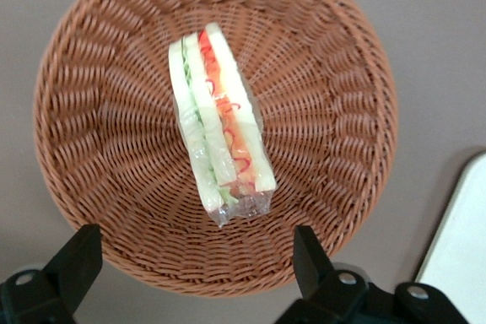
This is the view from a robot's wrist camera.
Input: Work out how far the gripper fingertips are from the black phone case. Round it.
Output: black phone case not found
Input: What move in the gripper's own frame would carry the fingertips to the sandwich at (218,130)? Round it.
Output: right 1 centimetre, up 4 centimetres, forward 5 centimetres
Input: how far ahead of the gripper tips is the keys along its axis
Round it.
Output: keys not found
